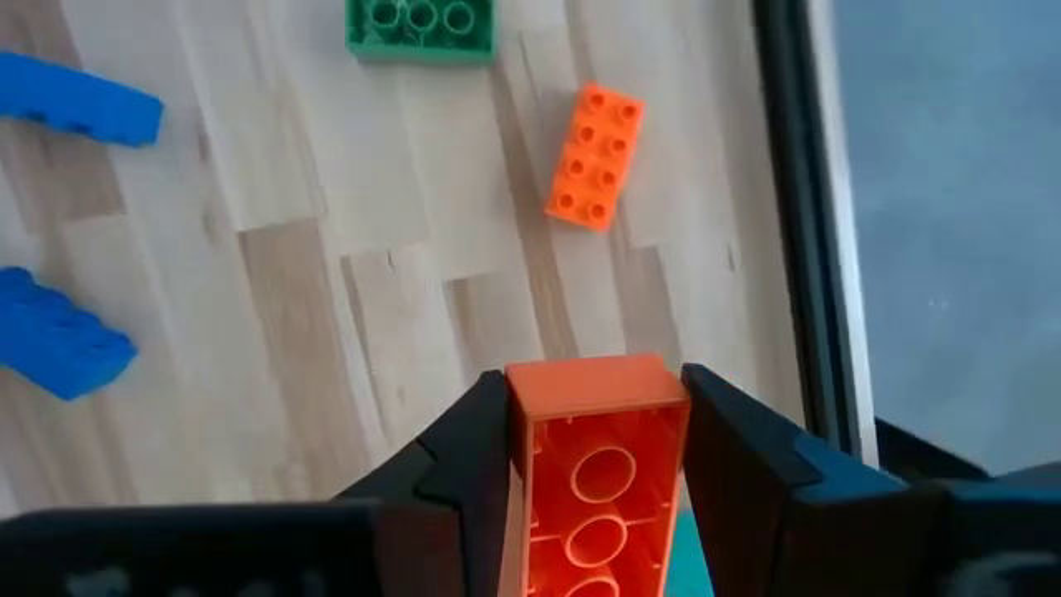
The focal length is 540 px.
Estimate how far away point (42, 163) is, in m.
0.24
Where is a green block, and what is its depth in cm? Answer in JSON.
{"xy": [403, 30], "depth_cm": 23.8}
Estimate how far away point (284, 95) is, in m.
0.25
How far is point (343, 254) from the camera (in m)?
0.26
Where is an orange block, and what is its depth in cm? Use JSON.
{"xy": [602, 407], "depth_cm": 9.0}
